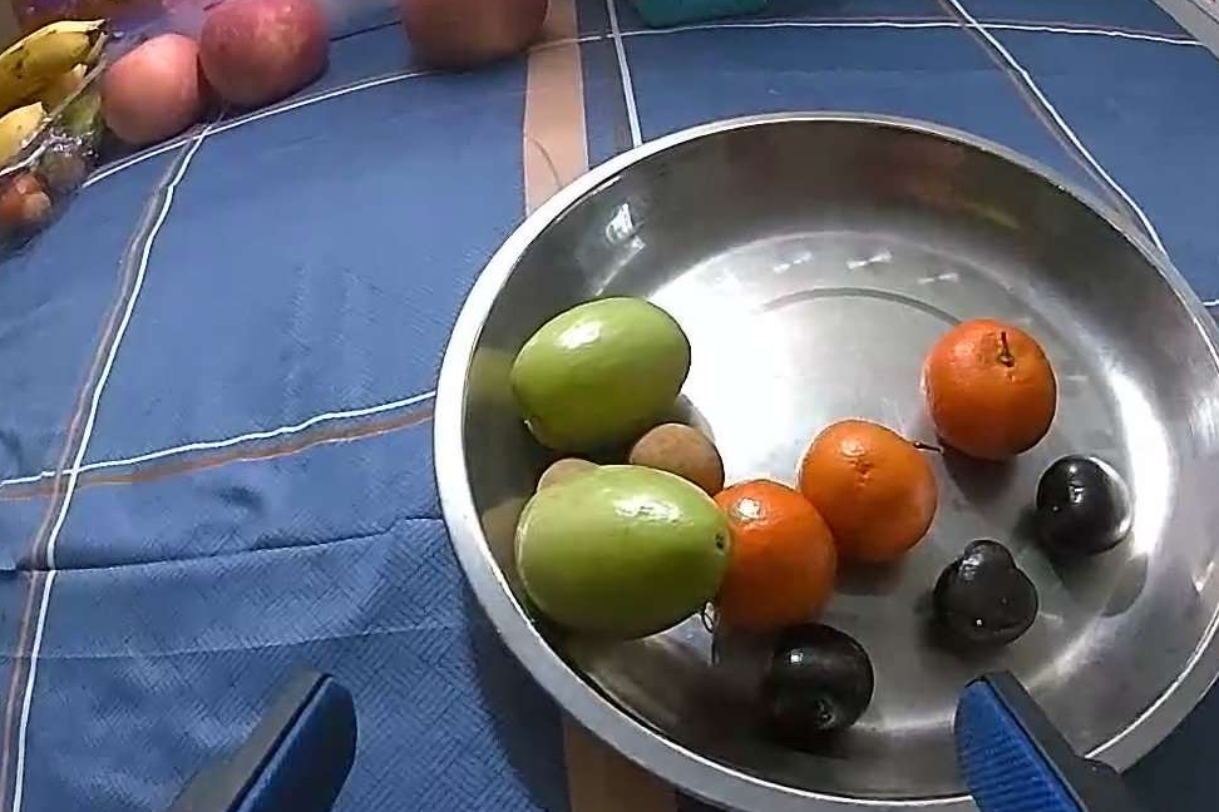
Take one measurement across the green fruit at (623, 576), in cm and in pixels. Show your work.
Actual size ~ 3.5 cm
Opposite edges: (623, 466), (623, 637)
Apparent size = 637 - 466 = 171 px
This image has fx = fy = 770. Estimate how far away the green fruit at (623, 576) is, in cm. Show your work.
Distance from the camera = focal length * actual size / apparent size = 770 * 3.5 / 171 = 15.8 cm
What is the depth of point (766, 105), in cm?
30.4
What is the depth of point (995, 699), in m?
0.098
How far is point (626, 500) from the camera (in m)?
0.154
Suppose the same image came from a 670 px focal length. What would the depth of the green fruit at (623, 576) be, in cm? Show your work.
Distance from the camera = focal length * actual size / apparent size = 670 * 3.5 / 171 = 13.7 cm
